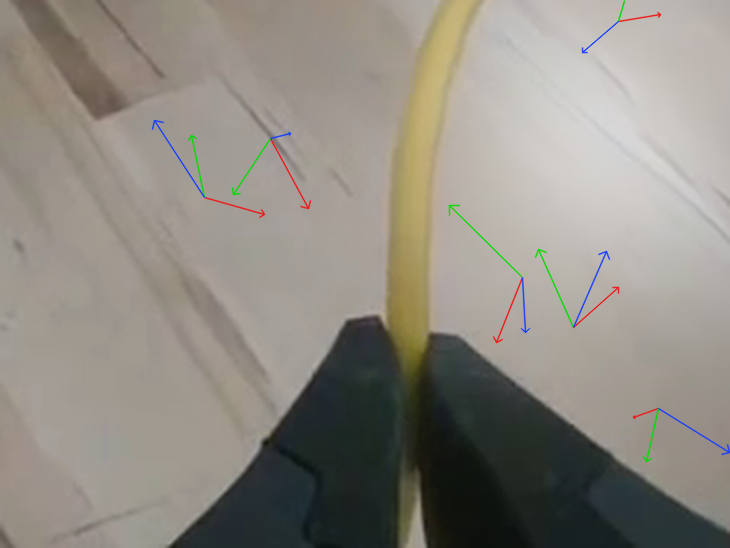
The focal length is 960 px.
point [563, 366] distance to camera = 219 mm
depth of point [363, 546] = 62 mm
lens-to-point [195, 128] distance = 222 mm
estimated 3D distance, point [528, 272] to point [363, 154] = 48 mm
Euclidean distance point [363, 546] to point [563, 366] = 163 mm
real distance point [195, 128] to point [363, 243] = 48 mm
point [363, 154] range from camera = 231 mm
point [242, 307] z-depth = 204 mm
